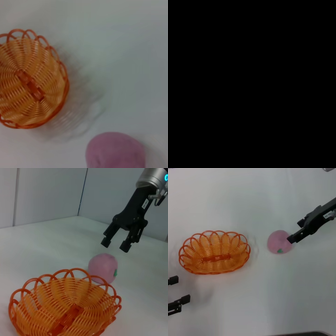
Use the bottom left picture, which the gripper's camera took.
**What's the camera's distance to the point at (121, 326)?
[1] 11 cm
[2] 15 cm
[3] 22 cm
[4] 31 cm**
4

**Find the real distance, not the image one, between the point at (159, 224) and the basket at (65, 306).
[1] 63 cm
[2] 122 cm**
1

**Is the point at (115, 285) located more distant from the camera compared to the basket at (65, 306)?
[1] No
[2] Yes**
2

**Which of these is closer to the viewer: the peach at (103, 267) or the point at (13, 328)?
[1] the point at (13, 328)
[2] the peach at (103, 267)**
1

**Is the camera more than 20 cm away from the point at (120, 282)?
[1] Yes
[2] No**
1

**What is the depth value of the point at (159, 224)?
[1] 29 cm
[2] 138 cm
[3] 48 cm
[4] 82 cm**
4

